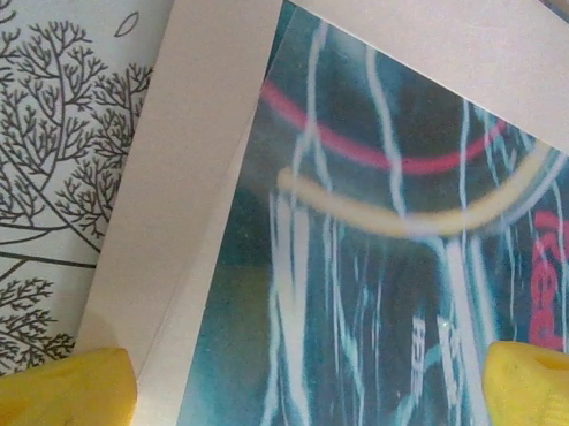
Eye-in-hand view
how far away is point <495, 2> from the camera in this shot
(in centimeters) ~15 centimeters
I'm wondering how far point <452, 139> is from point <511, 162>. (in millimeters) ~31 millimeters
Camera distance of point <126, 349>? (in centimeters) ~10 centimeters
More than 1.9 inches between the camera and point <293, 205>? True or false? true
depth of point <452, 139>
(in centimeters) ~14 centimeters
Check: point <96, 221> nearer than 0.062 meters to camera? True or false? false
